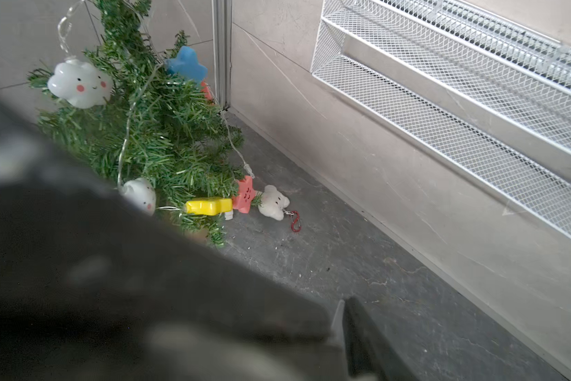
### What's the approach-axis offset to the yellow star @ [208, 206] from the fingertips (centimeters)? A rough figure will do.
18cm or so.

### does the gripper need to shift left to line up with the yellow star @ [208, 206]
Yes.

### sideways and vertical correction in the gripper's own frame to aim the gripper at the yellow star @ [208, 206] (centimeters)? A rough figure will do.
Shift 11cm to the left and 7cm down.

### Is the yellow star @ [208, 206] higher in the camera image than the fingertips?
Yes.

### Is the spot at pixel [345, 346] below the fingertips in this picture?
Yes.

